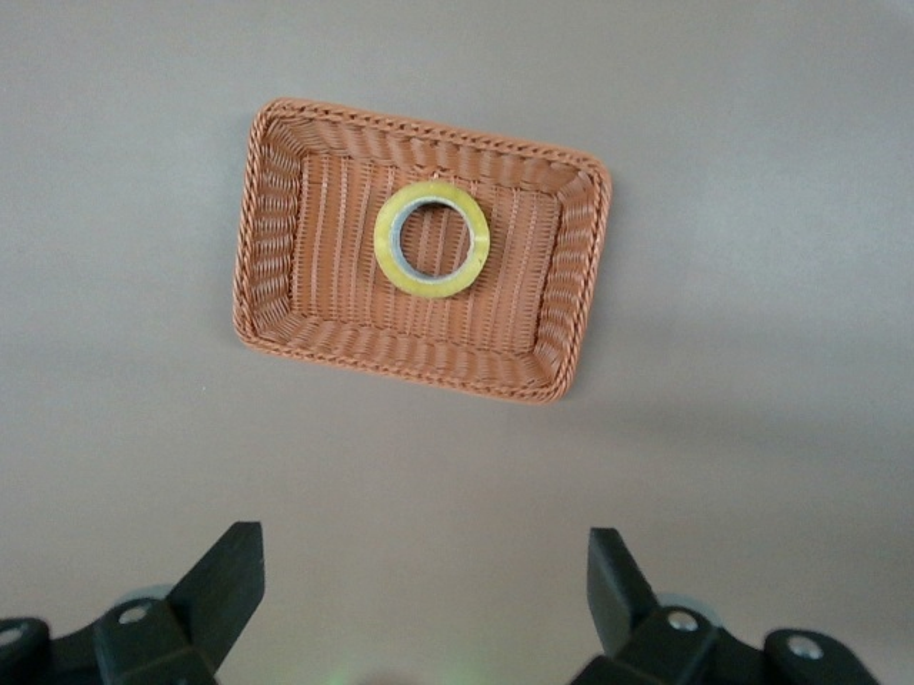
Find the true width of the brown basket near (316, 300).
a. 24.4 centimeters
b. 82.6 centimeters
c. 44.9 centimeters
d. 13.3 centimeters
a
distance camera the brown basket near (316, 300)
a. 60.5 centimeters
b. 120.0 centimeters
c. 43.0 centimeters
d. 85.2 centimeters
a
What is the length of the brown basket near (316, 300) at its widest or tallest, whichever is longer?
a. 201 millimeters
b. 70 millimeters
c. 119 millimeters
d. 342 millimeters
d
